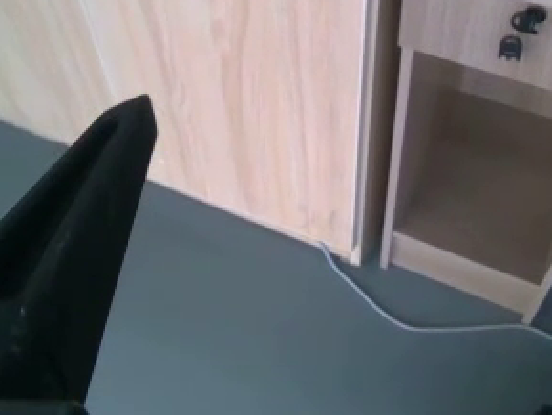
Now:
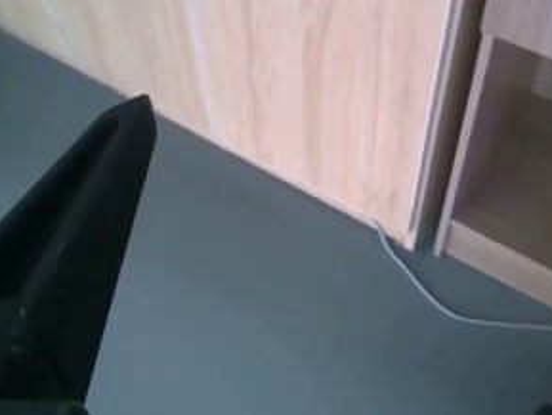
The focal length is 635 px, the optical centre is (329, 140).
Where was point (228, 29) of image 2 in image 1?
[141, 63]
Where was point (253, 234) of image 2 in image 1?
[193, 269]
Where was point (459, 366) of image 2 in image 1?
[417, 378]
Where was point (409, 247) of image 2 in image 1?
[356, 263]
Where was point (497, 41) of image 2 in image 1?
[417, 54]
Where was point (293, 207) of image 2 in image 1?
[232, 235]
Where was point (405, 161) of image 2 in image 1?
[340, 180]
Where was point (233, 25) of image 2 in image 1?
[146, 59]
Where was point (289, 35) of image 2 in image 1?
[205, 65]
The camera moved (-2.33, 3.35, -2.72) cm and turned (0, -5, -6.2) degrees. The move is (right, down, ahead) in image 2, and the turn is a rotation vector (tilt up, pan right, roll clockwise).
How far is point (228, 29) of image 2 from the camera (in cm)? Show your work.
In image 1: (141, 63)
Lens distortion: small
Corrected for the turn = (141, 63) rotated by (0, 5, 6.2) degrees = (209, 48)
Shift in x = 209 − 228 = -19 px
Pixels from centre = 209 − 329 = -120 px
Depth = (focal length × move right − pixels from centre × move ahead) / shift = (635 × (-2.33) − (-120) × (-2.72)) / (-19) = (-1479.55 − 326.4) / (-19) = -1805.95 / (-19) = 95.0 cm
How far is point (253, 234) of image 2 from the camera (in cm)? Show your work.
In image 1: (193, 269)
Lens distortion: small
Corrected for the turn = (193, 269) rotated by (0, 5, 6.2) degrees = (237, 255)
Shift in y = 255 − 234 = 21 px
Pixels from centre = 255 − 140 = 115 px
Depth = (focal length × move down − pixels from centre × move ahead) / shift = (635 × 3.35 − 115 × (-2.72)) / 21 = (2127.25 − (-312.8)) / 21 = 2440.05 / 21 = 116.2 cm
